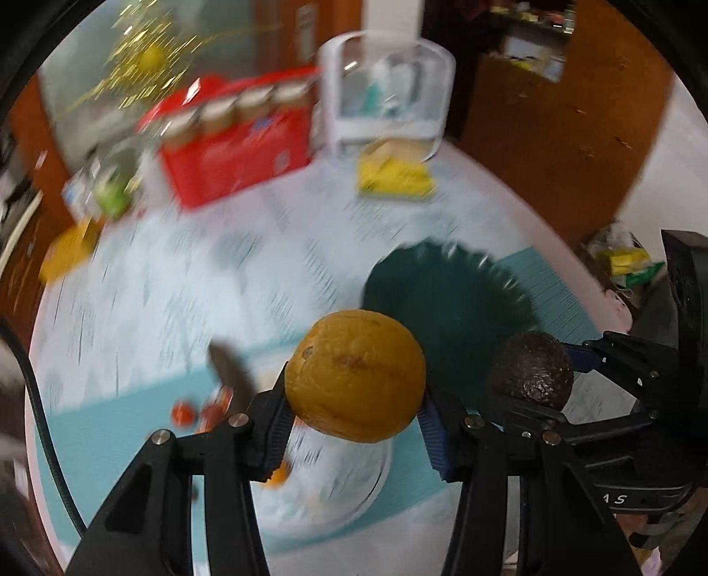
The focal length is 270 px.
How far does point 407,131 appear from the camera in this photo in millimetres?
466

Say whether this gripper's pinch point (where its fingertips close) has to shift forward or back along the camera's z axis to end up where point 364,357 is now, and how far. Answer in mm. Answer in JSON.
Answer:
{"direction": "back", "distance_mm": 43}

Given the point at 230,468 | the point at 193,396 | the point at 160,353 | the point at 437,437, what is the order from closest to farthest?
the point at 230,468 < the point at 437,437 < the point at 193,396 < the point at 160,353

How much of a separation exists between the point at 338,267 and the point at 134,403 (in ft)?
1.09

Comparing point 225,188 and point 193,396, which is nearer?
point 193,396

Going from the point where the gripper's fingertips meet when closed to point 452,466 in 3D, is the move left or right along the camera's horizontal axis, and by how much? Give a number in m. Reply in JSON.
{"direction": "right", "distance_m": 0.030}

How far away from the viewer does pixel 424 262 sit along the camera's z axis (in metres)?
0.36

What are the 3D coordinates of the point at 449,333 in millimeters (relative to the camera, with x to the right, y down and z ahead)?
(117, 40, 312)

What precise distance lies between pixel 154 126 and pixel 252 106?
0.553ft

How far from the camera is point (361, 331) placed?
0.09 m

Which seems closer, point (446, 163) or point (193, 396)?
point (193, 396)

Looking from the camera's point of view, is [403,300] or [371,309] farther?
[403,300]

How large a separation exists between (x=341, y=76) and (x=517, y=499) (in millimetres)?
670

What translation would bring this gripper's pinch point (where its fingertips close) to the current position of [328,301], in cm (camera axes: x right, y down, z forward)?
(-3.0, -3.3, 20.7)

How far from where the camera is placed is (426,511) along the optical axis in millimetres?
203

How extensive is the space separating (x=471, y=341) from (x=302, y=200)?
1.162 feet

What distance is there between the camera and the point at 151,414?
0.775 ft

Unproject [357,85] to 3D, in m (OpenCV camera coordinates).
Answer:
(0.010, -0.464, 0.455)

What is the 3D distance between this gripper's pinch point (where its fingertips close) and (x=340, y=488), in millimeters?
171

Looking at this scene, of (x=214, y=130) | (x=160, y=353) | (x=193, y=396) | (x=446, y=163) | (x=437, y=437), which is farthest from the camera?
(x=446, y=163)

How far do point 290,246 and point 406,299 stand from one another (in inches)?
7.26

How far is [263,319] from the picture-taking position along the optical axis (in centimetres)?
31.9

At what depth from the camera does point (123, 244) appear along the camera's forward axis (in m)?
0.39

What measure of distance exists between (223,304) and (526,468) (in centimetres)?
35.1

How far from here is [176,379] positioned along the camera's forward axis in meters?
0.27

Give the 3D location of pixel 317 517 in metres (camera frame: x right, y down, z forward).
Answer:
(-0.034, 0.208, 0.199)

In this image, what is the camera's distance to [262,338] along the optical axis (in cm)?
30.5
